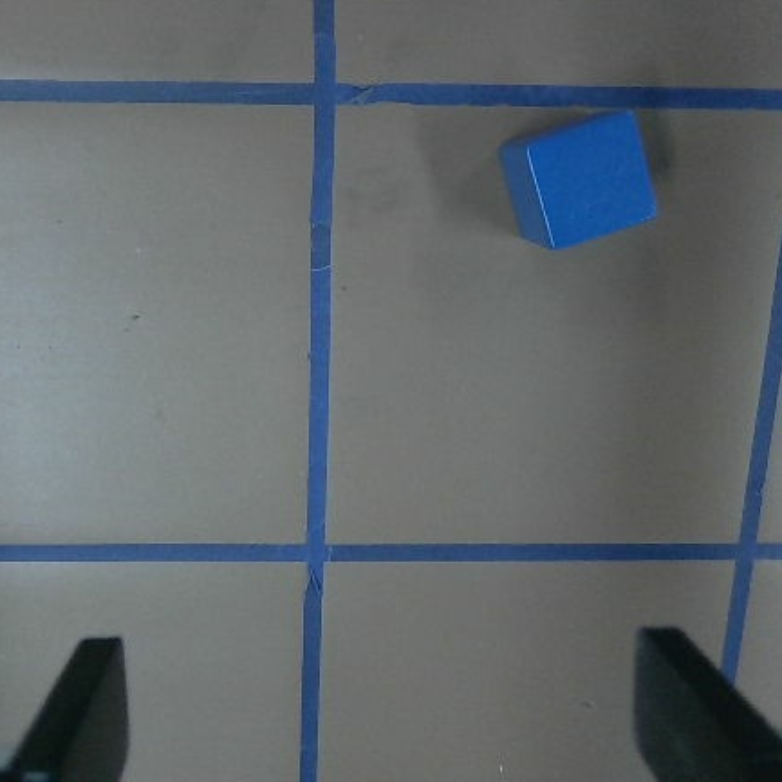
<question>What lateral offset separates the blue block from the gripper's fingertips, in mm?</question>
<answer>104 millimetres to the right.</answer>
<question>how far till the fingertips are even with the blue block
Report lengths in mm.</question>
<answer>Roughly 219 millimetres.</answer>
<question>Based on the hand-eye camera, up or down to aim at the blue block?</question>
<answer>Up.</answer>
